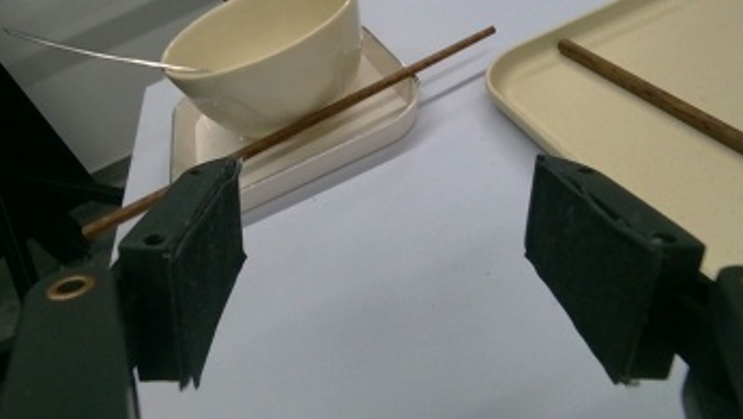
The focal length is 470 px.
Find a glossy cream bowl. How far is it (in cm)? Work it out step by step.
Location: (271, 82)
Endpoints: (190, 96), (357, 12)
Span in pixels = √((357 - 190)² + (96 - 12)²) = 187 px
Physical span ≈ 9.9 cm
Distance from the camera = focal length × physical span / span in pixels = 470 × 9.9 / 187 = 24.9 cm
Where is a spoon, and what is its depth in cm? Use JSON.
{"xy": [177, 69], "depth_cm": 25.7}
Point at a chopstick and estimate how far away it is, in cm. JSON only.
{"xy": [705, 123], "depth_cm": 18.5}
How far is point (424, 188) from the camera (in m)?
0.22
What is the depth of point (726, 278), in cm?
6.5
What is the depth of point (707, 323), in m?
0.06
